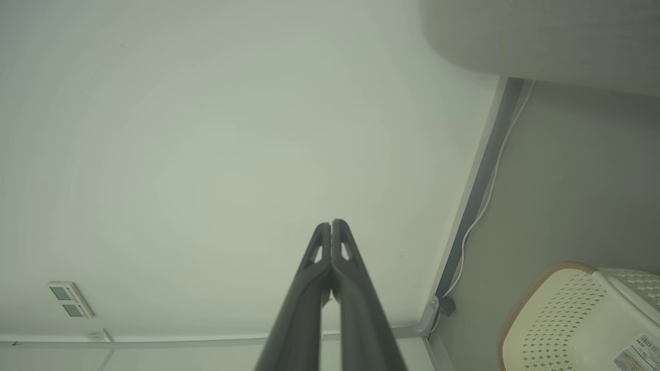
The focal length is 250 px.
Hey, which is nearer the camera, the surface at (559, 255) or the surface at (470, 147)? The surface at (559, 255)
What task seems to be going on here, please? Unclear; the gripper appears closed and empty
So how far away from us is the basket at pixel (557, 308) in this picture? Approx. 402 mm
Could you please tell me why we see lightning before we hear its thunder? Light travels much faster than sound, so the flash reaches us first.
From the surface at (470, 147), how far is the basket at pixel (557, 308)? Approx. 441 mm
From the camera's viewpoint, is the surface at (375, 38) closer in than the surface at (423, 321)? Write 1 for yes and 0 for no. 1
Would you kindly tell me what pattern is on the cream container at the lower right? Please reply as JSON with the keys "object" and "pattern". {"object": "cream container", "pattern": "rows of small holes"}
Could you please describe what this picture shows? A dark two-fingered gripper points into a plain room with a pale wall, a cable running along the skirting and a cream container full of small holes at the lower right.
